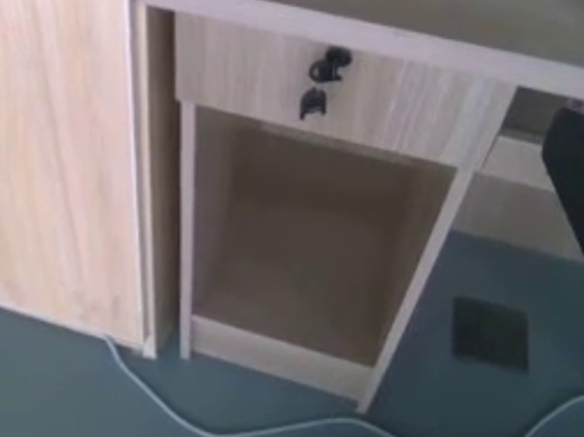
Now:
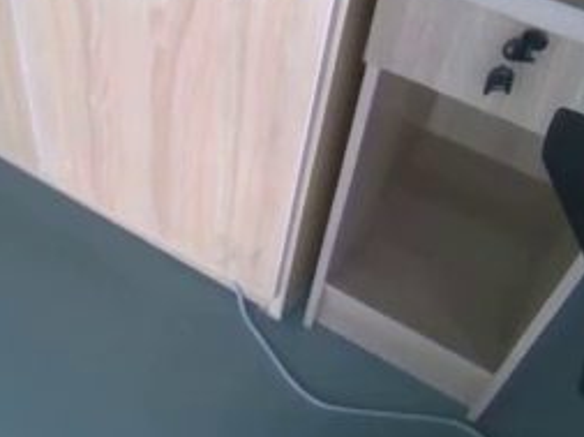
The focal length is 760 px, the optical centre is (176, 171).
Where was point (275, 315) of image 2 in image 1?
[151, 355]
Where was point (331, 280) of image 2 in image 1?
[197, 312]
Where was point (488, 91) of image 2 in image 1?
[304, 113]
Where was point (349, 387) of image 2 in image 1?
[238, 411]
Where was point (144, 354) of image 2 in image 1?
[22, 431]
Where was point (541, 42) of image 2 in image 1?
[344, 59]
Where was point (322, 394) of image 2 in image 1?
[212, 425]
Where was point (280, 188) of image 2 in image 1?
[123, 237]
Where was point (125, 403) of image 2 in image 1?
out of view
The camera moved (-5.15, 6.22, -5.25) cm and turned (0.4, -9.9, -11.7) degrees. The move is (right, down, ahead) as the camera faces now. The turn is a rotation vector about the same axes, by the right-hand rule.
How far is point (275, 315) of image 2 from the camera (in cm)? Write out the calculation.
Same point in image 1: (151, 355)
Lens distortion: small
Without the rotation = (151, 355) rotated by (-0.4, 9.9, 11.7) degrees = (244, 366)
Disparity in y = 366 − 315 = 51 px
Pixels from centre = 366 − 171 = 195 px
Depth = (focal length × move down − pixels from centre × move ahead) ÷ disparity = (760 × 6.22 − 195 × (-5.25)) ÷ 51 = (4727.2 − (-1023.75)) ÷ 51 = 5750.95 ÷ 51 = 112.8 cm
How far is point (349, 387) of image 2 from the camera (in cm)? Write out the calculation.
Same point in image 1: (238, 411)
Lens distortion: small
Without the rotation = (238, 411) rotated by (-0.4, 9.9, 11.7) degrees = (320, 444)
Disparity in y = 444 − 387 = 57 px
Pixels from centre = 444 − 171 = 273 px
Depth = (focal length × move down − pixels from centre × move ahead) ÷ disparity = (760 × 6.22 − 273 × (-5.25)) ÷ 57 = (4727.2 − (-1433.25)) ÷ 57 = 6160.45 ÷ 57 = 108.1 cm
